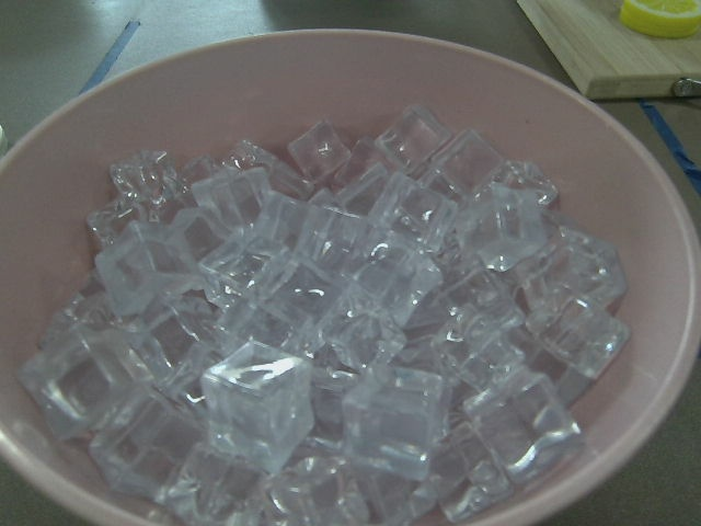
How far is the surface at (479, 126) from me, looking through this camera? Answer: About 20.6 cm.
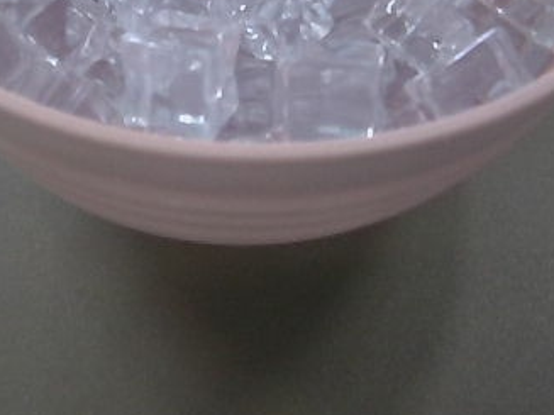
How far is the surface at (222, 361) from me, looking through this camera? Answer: About 21.7 cm.
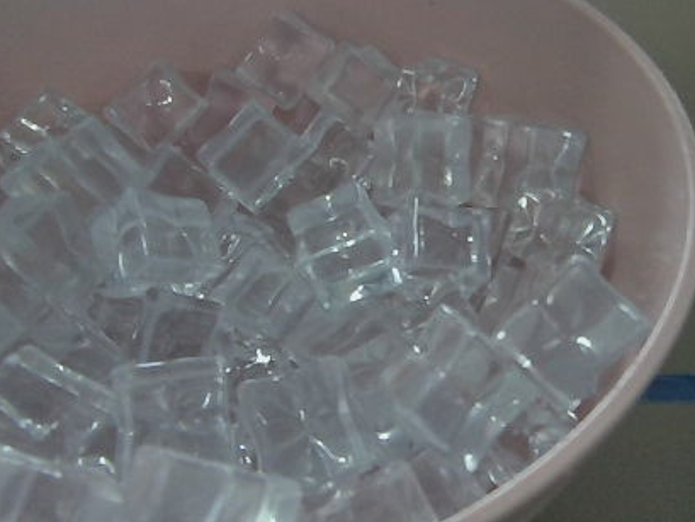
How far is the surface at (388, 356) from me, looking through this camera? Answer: About 17.5 cm.
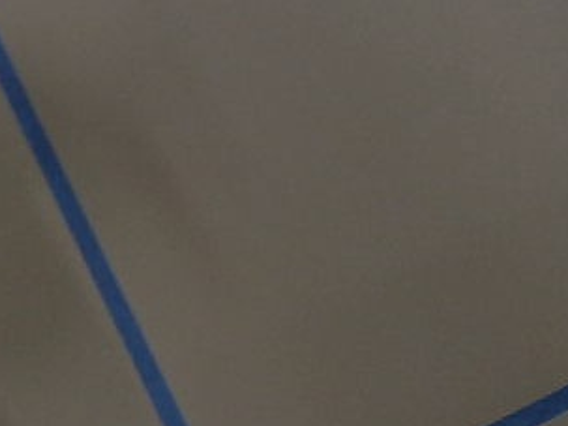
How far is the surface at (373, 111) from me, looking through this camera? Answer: About 40.8 cm.
